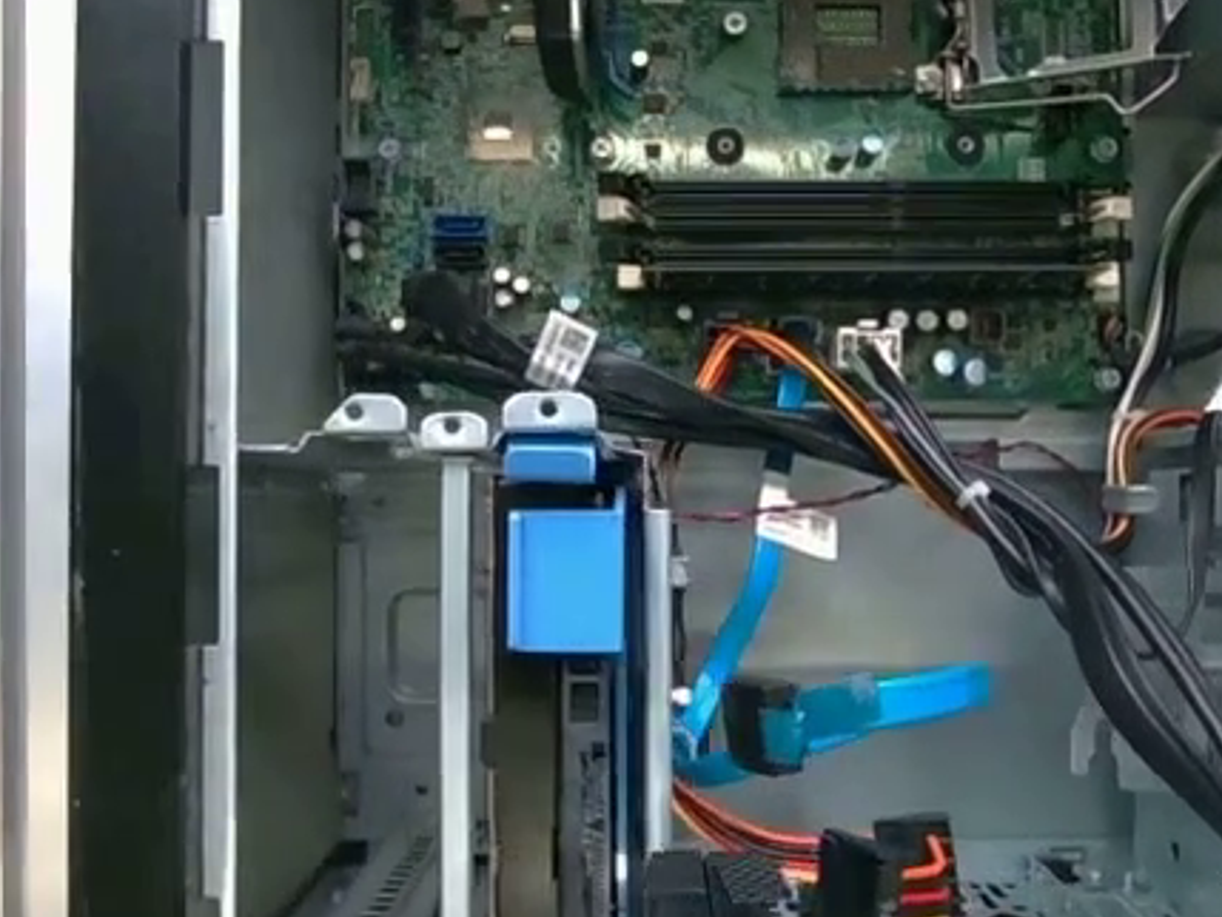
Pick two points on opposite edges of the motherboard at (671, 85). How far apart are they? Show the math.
Real size: about 22.9 cm
Edges: (345, 81), (1091, 92)
Apparent size = sqrt((1091 - 345)^2 + (92 - 81)^2) = 746 px
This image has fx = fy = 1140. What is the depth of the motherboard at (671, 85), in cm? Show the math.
Depth = focal length * real size / apparent size = 1140 * 22.9 / 746 = 35.0 cm
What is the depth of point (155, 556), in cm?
19.4
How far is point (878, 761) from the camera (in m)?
0.36
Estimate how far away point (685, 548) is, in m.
0.36
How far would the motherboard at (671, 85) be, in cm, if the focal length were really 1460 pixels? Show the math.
Depth = focal length * real size / apparent size = 1460 * 22.9 / 746 = 44.8 cm
